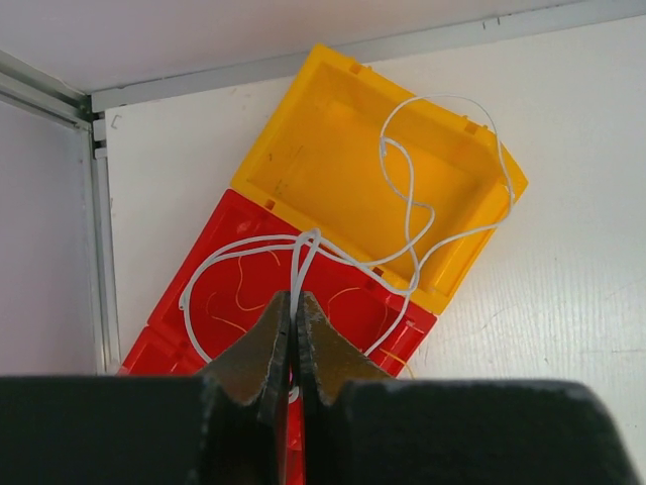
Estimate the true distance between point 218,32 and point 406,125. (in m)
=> 0.174m
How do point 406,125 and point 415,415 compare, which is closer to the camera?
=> Point 415,415
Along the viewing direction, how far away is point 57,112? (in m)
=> 0.420m
